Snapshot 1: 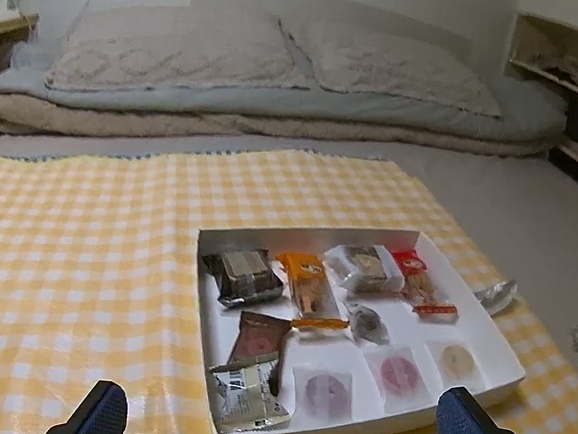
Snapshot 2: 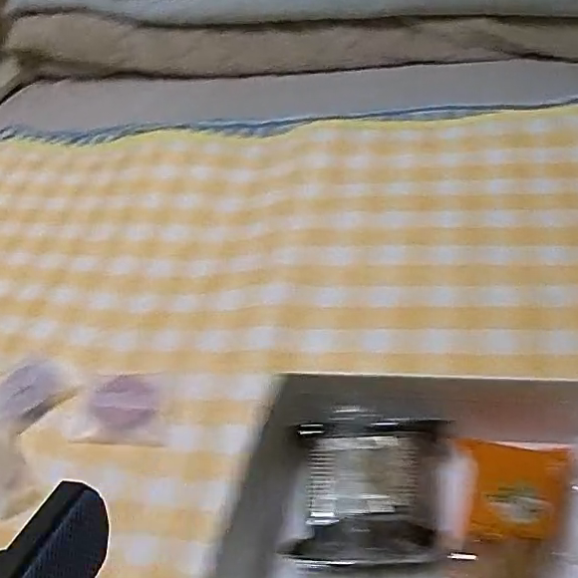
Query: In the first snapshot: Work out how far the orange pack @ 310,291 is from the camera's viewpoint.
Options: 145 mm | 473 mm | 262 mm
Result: 473 mm
